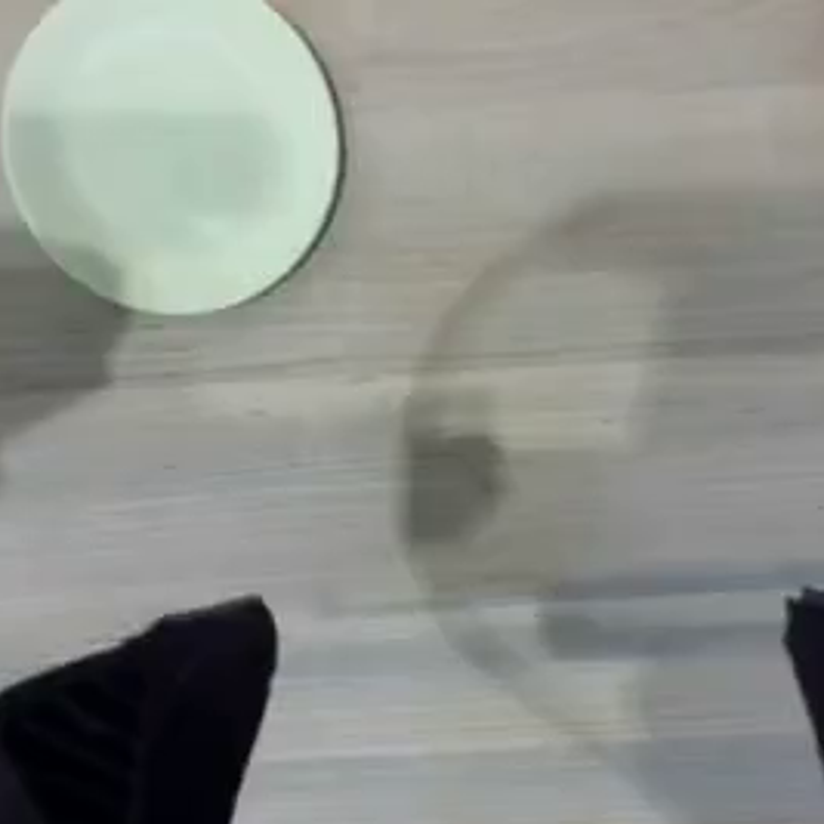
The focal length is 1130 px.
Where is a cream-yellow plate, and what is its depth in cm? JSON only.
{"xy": [171, 106], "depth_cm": 38.6}
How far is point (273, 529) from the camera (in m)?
0.417
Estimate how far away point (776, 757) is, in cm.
43.4
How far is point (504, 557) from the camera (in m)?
0.420
